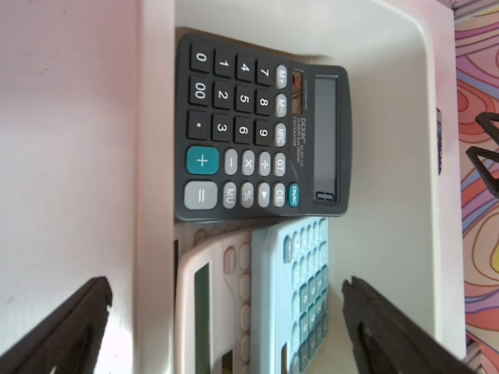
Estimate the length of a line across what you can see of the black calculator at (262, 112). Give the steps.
Physical span ≈ 11.6 cm
Edge pixels: (262, 217), (263, 50)
Span in the image = √((263 − 262)² + (217 − 50)²) = 167 px
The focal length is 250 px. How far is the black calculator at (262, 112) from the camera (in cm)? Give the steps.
Distance = focal length × physical span / span in the image = 250 × 11.6 / 167 = 17.4 cm
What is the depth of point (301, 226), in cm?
20.3
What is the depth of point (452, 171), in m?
0.53
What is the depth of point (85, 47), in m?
0.21
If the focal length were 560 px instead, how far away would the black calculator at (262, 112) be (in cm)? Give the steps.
Distance = focal length × physical span / span in the image = 560 × 11.6 / 167 = 38.9 cm
